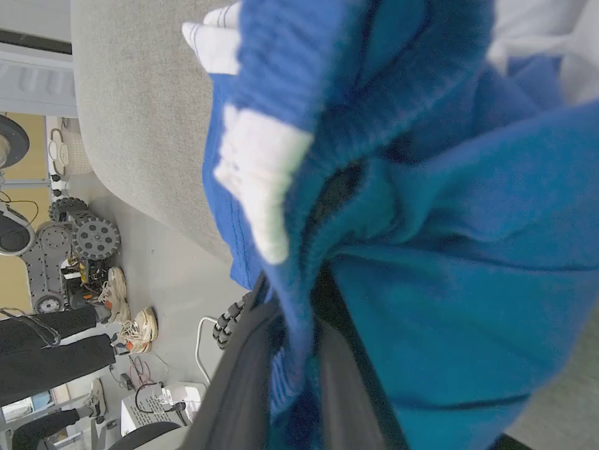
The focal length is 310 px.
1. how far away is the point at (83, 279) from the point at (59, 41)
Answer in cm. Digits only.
119.6
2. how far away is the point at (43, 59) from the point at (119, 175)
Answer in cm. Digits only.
90.6
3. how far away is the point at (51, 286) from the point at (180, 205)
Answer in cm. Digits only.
174.8
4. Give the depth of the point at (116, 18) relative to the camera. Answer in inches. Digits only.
11.1
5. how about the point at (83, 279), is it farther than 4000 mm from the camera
No
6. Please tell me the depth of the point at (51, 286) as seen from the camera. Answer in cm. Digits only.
155.0
